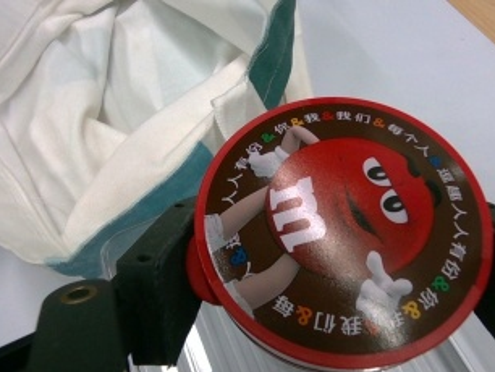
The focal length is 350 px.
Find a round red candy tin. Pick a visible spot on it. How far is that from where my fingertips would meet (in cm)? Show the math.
Where the fingertips would meet: pixel (327, 220), depth ~ 11.2 cm
Round red candy tin: pixel (345, 235), depth ~ 7.7 cm
Ahead = object depth - fingertip depth = 7.7 - 11.2 = -3.5 cm
Right of the fingertips ~ 0.1 cm
Down from the fingertips ~ 0.1 cm
Distance = sqrt(ahead**2 + right**2 + down**2) = sqrt((-3.5)**2 + 0.1**2 + 0.1**2) = 3.5 cm
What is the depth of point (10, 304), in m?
0.214
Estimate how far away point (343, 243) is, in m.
0.076
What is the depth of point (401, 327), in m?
0.069
